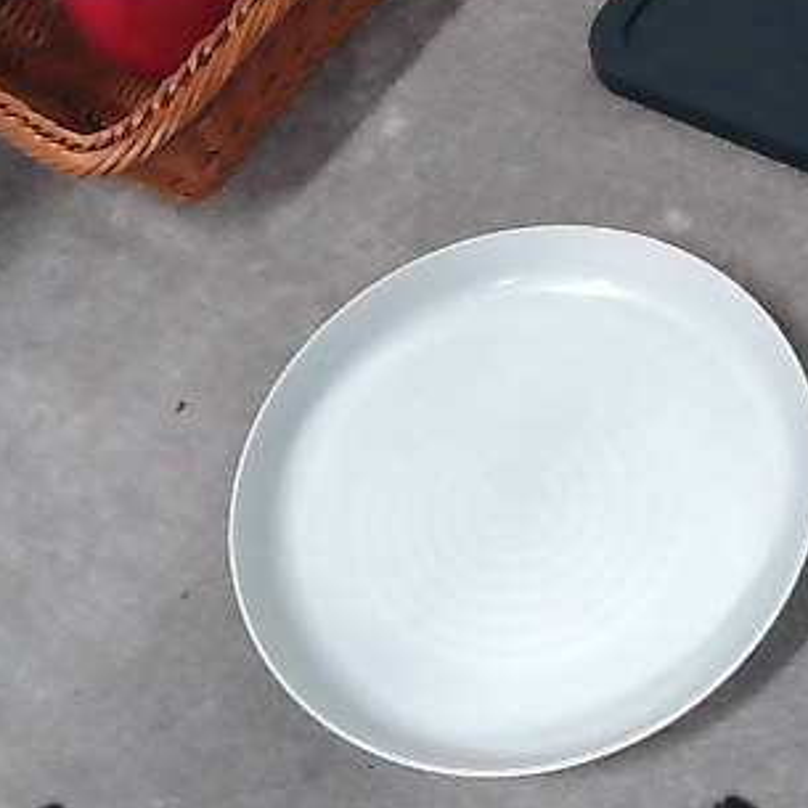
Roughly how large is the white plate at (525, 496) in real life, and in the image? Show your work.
True size: about 18.5 cm
Opposite edges: (251, 637), (799, 363)
Size in the image = sqrt((799 - 251)^2 + (637 - 363)^2) = 613 px
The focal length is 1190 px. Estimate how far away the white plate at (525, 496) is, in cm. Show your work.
Distance from the camera = focal length * true size / size in the image = 1190 * 18.5 / 613 = 35.9 cm
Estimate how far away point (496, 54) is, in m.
0.460
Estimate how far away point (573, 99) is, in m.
0.439
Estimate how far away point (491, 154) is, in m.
0.442
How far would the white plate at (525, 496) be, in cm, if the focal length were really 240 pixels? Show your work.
Distance from the camera = focal length * true size / size in the image = 240 * 18.5 / 613 = 7.2 cm
